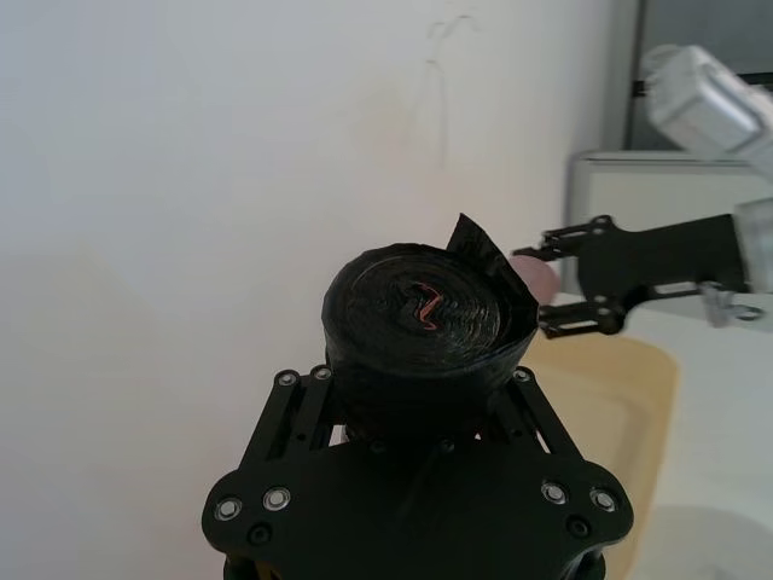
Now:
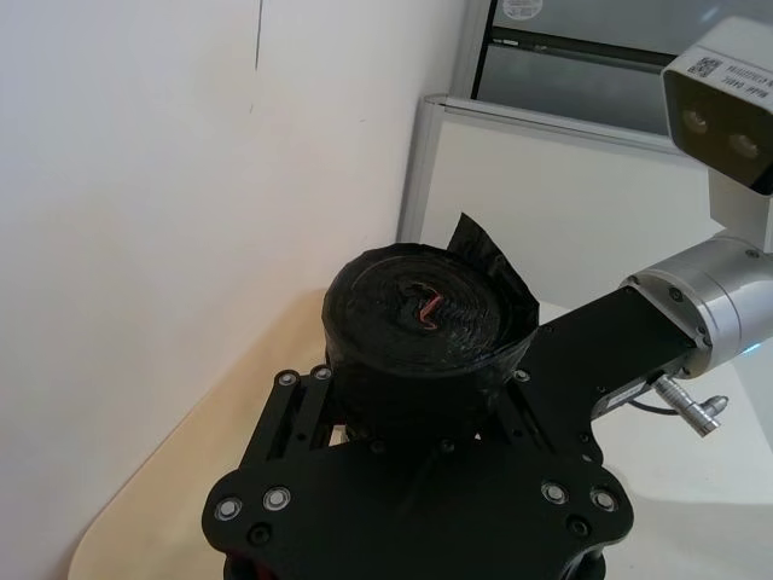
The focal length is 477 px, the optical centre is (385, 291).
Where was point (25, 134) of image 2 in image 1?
[342, 246]
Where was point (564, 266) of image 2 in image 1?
hidden
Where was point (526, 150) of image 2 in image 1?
[676, 189]
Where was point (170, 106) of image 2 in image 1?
[395, 218]
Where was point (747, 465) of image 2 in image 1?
out of view
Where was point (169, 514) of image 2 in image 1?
hidden
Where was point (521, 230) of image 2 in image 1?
hidden
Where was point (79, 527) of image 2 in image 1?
hidden
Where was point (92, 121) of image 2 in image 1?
[364, 234]
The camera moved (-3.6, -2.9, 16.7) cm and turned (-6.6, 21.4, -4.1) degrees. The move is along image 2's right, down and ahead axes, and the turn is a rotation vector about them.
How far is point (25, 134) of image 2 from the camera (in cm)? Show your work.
Same point in image 1: (342, 246)
Lens distortion: small
Corrected for the turn = (342, 246) rotated by (6.6, -21.4, 4.1) degrees = (150, 170)
Disparity in x = 150 − 25 = 125 px
Pixels from centre = 150 − 385 = -235 px
Depth = (focal length × move right − pixels from centre × move ahead) / disparity = (477 × (-3.6) − (-235) × 16.7) / 125 = (-1717.2 − (-3924.5)) / 125 = 2207.3 / 125 = 17.7 cm
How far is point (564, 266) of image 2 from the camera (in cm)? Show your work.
Same point in image 1: hidden, so can't triangulate
Depth by eye ≈ 83.4 cm
